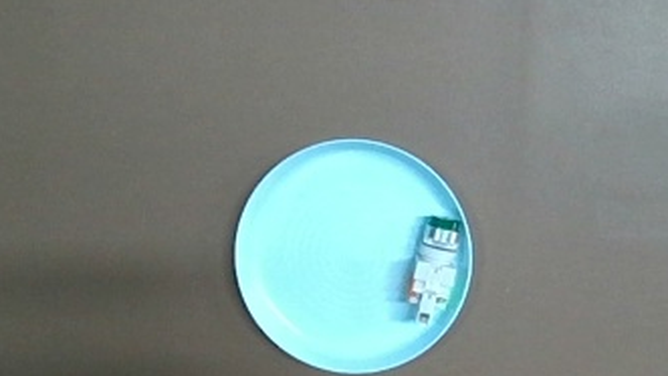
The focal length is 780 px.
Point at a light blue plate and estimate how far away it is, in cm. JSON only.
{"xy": [323, 302], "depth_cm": 63.1}
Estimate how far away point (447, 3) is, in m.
0.589
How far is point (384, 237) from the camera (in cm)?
62.1
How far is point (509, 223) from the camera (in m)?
0.618
